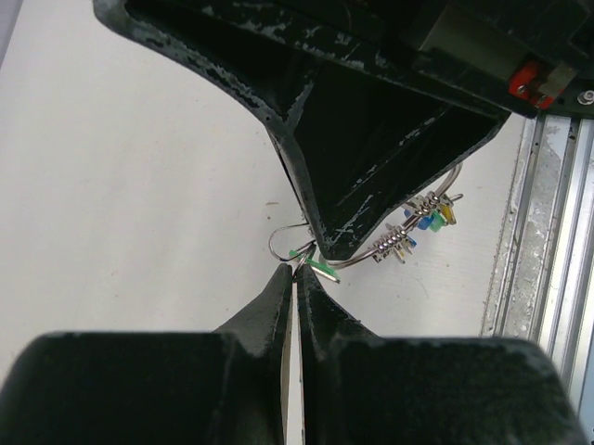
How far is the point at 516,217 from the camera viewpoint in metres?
0.347

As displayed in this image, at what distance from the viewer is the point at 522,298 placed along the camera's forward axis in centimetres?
33.7

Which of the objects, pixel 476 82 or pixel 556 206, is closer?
pixel 476 82

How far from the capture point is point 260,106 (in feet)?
0.240

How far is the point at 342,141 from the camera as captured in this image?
0.103 metres

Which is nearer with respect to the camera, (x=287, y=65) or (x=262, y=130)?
(x=287, y=65)

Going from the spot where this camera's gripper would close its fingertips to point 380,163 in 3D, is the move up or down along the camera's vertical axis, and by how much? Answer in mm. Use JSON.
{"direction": "up", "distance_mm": 37}

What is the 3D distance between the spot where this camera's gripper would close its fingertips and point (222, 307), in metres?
0.275

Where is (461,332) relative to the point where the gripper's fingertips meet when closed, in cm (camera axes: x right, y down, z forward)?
(15.5, 8.3, 19.2)

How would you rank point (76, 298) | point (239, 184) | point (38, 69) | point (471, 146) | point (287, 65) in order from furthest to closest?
point (38, 69), point (76, 298), point (239, 184), point (471, 146), point (287, 65)

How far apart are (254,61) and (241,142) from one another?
1.190 feet

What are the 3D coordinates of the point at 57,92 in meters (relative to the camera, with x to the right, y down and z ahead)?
(-0.336, -0.187, 0.502)

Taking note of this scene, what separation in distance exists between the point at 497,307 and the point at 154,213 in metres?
0.385

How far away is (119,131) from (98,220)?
0.387 feet

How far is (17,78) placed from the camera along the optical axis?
0.524 m

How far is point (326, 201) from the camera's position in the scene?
119mm

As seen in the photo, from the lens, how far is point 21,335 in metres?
0.460

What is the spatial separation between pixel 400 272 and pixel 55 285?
0.423m

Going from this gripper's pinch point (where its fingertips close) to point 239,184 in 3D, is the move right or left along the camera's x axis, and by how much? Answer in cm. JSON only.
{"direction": "left", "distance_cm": 6.6}

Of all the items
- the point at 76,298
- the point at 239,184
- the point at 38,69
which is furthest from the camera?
the point at 38,69

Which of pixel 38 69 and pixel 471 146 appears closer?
pixel 471 146

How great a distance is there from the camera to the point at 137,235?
440 millimetres

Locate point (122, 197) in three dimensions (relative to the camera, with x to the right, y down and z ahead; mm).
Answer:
(-218, -35, 452)

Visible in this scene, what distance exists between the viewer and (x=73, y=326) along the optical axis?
1.456 ft

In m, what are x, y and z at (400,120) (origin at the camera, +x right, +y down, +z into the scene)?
(0.029, -0.029, 0.101)

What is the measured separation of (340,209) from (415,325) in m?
0.269

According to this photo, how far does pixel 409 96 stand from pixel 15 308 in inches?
22.15
